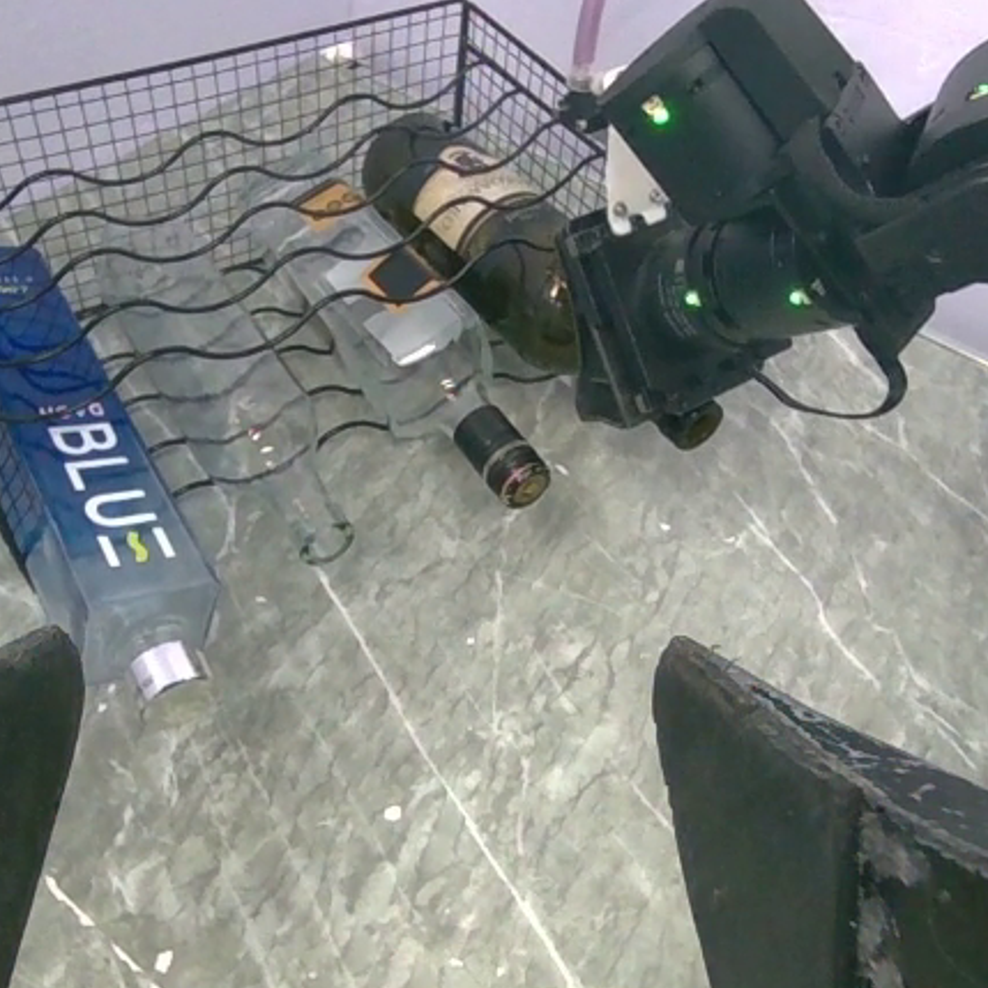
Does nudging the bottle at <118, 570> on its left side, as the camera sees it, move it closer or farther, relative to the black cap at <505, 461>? Closer.
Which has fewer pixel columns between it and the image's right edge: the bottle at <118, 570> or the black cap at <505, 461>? The black cap.
